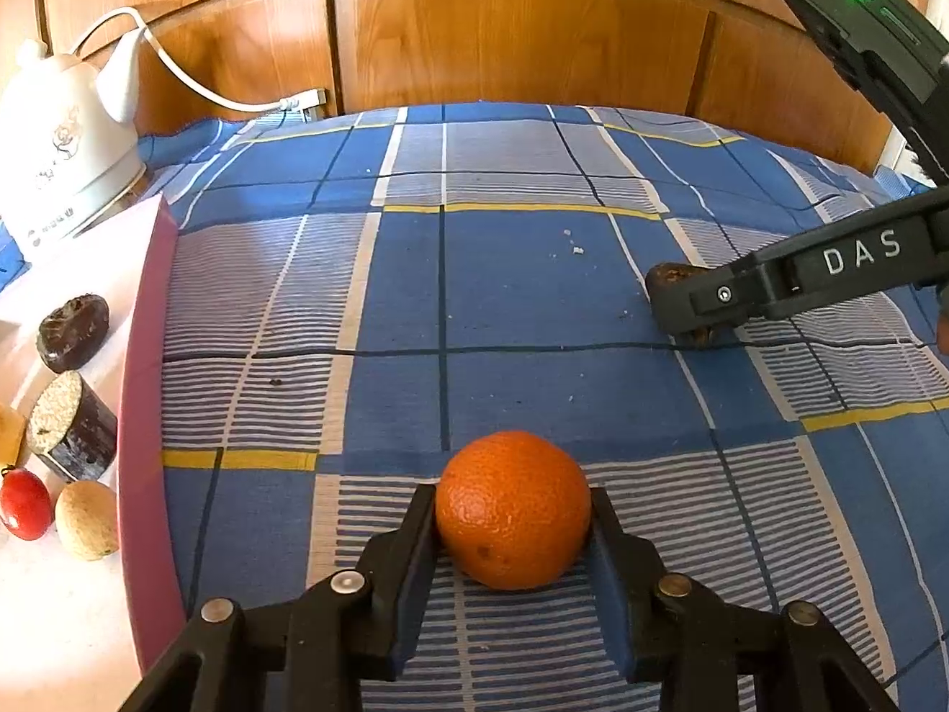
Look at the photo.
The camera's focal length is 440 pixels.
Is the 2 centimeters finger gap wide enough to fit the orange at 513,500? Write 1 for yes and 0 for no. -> 0
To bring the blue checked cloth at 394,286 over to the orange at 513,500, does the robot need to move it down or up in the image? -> Down.
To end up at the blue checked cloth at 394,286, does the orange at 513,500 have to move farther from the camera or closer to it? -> Farther.
